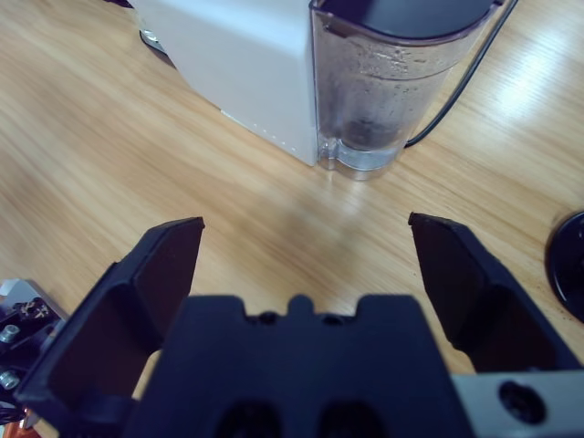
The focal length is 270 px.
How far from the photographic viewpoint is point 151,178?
0.292m

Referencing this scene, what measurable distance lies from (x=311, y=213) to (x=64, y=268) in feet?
0.872

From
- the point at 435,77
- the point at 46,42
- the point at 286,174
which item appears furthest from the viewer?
the point at 46,42

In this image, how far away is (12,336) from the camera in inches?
9.20

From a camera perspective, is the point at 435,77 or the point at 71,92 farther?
the point at 71,92

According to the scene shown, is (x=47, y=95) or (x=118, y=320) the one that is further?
(x=47, y=95)

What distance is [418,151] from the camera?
10.79 inches

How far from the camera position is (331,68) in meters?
0.144

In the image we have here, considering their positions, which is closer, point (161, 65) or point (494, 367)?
point (494, 367)

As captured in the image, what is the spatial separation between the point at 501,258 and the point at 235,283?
25.0cm

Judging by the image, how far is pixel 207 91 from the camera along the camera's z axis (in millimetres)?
278

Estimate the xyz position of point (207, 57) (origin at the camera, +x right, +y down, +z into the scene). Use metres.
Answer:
(-0.071, -0.134, 0.208)

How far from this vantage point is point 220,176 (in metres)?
0.286

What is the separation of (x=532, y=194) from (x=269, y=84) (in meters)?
0.263

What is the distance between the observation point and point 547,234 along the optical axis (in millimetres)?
250

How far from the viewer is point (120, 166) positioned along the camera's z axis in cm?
29.8

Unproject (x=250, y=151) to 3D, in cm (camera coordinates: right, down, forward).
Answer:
(-5.3, -8.6, 28.9)

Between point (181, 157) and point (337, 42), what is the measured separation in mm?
223

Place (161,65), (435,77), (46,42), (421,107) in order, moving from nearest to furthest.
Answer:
(435,77)
(421,107)
(161,65)
(46,42)

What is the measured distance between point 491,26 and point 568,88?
0.107 m

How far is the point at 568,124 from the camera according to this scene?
26.6cm

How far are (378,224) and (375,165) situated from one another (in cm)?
5.7

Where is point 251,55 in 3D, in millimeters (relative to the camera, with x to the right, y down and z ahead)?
(-30, -109, 167)
